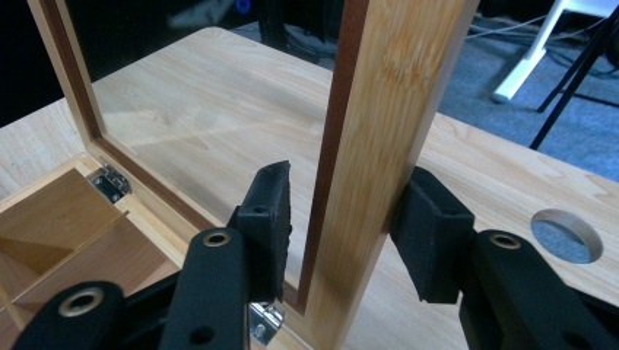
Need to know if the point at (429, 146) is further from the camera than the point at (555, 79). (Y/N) N
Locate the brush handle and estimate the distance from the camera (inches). no brush handle in view
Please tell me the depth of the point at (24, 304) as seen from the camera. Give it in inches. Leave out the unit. 6.7
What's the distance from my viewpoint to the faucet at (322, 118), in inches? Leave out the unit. faucet not found
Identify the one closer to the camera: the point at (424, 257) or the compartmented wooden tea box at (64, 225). point at (424, 257)
